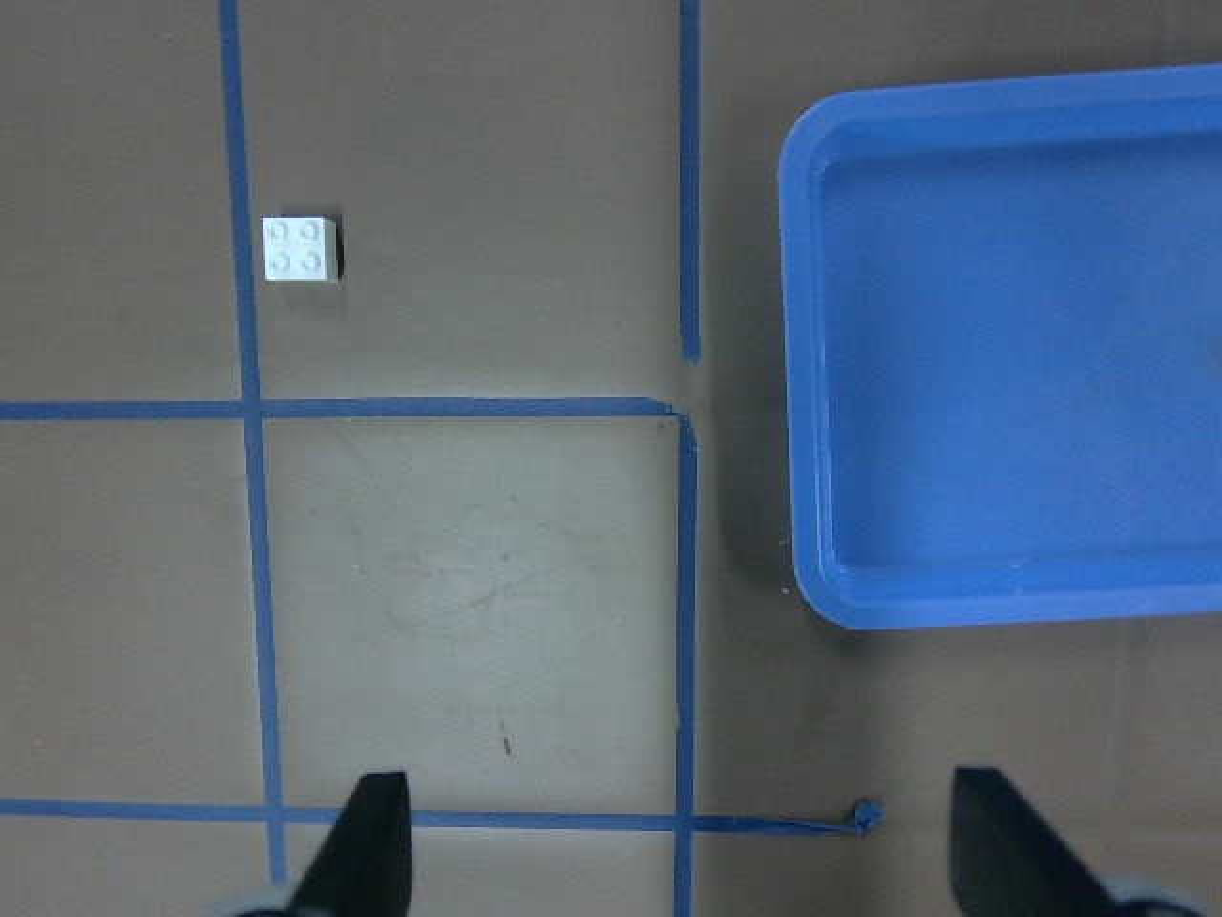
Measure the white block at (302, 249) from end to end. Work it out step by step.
True span ≈ 3.7 cm
Edge pixels: (264, 249), (335, 249)
Span in pixels = 335 - 264 = 71 px
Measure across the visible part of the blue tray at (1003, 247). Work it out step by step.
True span ≈ 26.3 cm
Edge pixels: (998, 81), (1018, 619)
Span in pixels = sqrt((1018 - 998)^2 + (619 - 81)^2) = 538 px
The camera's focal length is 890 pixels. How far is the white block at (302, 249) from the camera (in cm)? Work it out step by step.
Distance from the camera = focal length * true span / span in pixels = 890 * 3.7 / 71 = 46.4 cm
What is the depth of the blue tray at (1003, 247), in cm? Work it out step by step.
Distance from the camera = focal length * true span / span in pixels = 890 * 26.3 / 538 = 43.5 cm
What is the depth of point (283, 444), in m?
0.492
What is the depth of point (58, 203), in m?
0.480
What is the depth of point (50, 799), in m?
0.528
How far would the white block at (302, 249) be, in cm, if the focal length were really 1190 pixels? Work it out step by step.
Distance from the camera = focal length * true span / span in pixels = 1190 * 3.7 / 71 = 62.0 cm
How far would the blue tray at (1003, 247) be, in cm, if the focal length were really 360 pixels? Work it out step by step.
Distance from the camera = focal length * true span / span in pixels = 360 * 26.3 / 538 = 17.6 cm
